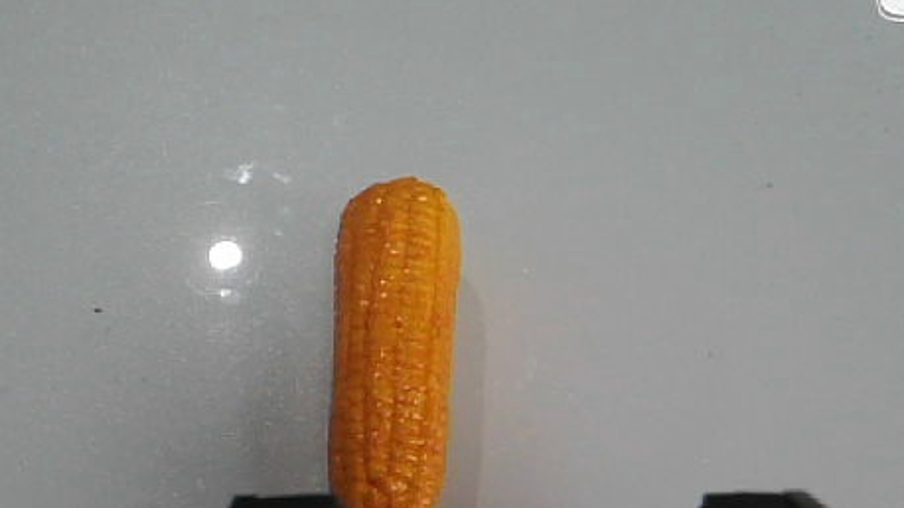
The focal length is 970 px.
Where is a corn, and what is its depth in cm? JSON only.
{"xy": [397, 261], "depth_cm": 33.4}
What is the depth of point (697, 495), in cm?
34.6
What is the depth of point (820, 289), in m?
0.389
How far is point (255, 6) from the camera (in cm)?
44.0
